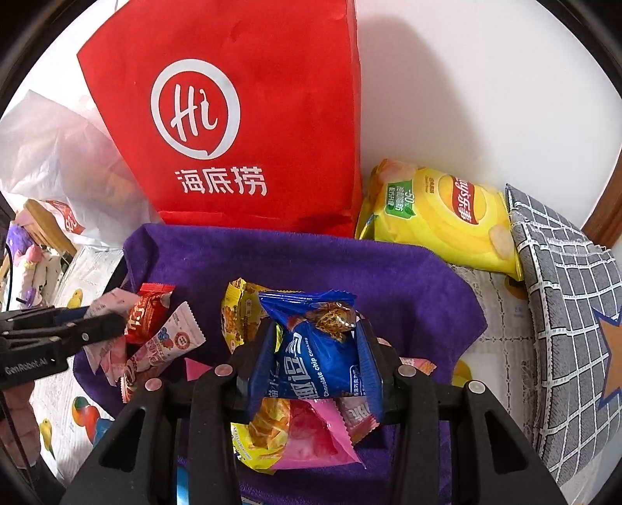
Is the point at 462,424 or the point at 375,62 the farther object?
the point at 375,62

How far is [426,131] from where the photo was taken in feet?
0.722

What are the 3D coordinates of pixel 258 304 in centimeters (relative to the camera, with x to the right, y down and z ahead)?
(-3.6, 2.5, 14.7)

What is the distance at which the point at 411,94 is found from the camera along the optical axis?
0.627ft

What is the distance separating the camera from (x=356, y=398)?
121 millimetres

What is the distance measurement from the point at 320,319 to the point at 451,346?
4.41 inches

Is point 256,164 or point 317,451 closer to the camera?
point 317,451

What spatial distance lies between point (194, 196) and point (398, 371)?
219 mm

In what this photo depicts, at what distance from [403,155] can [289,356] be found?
0.255m

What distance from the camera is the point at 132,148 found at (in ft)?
0.514

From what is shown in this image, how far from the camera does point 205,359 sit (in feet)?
0.593

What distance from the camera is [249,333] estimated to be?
0.469 ft

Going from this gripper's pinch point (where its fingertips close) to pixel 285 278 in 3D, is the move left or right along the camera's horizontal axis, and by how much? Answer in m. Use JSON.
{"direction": "left", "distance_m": 0.029}

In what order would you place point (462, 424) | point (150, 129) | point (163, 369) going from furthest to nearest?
point (163, 369)
point (150, 129)
point (462, 424)

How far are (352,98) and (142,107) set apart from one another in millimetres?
163

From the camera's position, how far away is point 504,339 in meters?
0.164

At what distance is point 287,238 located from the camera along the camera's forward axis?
0.684ft

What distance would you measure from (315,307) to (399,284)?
0.340ft

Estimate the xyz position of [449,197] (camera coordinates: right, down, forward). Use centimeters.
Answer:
(13.4, -6.7, 20.8)

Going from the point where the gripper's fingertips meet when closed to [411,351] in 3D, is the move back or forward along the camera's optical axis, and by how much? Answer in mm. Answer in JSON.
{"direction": "forward", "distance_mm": 33}

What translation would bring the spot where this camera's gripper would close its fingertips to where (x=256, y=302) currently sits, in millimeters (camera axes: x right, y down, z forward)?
(-38, -13, 16)

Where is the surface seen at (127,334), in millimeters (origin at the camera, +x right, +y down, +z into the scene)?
(-191, 71, 180)

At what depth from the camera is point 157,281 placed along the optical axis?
23.3cm

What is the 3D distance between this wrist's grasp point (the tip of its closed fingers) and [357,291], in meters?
0.084

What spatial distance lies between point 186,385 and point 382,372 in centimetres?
6.9

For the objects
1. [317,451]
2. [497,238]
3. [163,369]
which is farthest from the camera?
[497,238]
